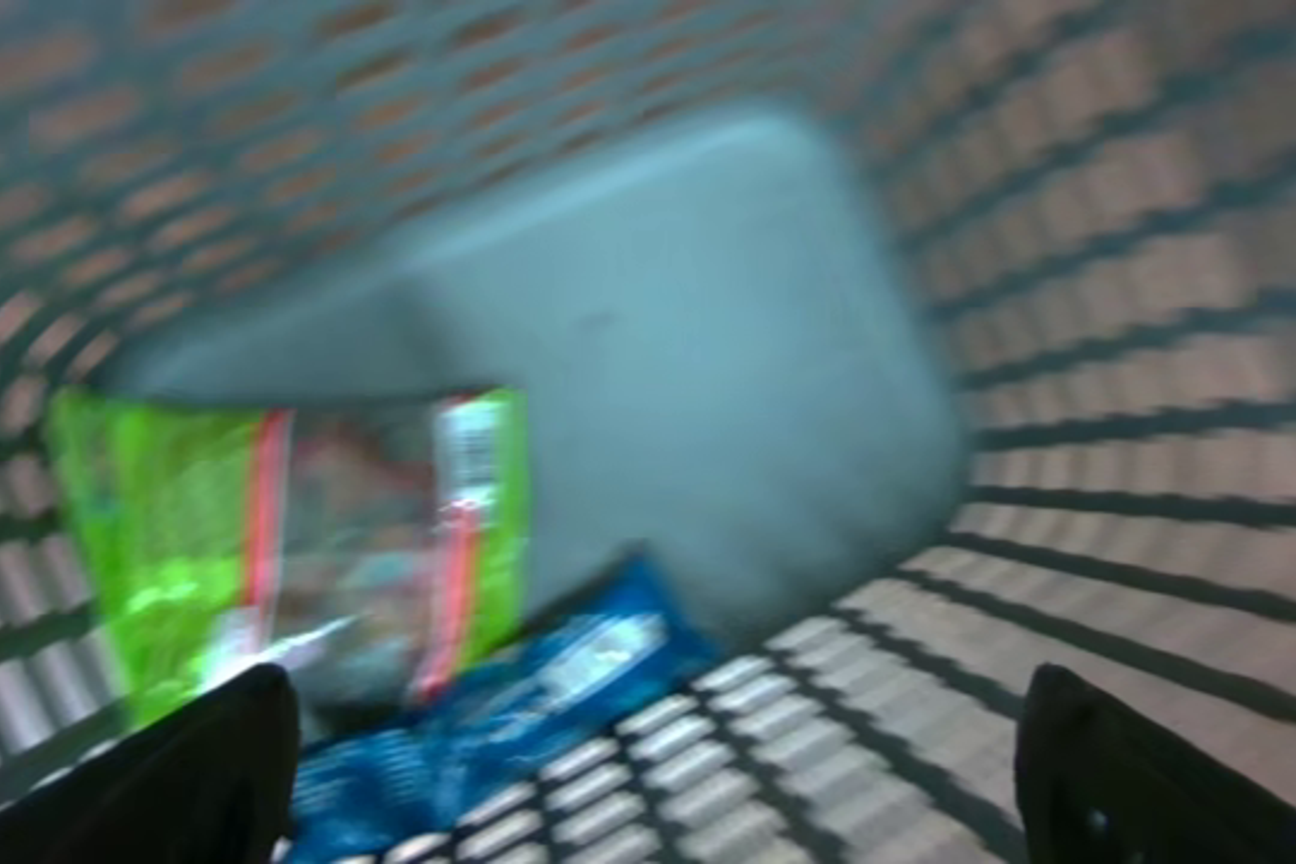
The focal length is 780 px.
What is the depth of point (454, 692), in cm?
30.7
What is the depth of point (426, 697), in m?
0.305
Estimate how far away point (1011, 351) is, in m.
0.326
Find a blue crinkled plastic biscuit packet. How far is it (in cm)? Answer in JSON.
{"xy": [390, 783], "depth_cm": 29.2}
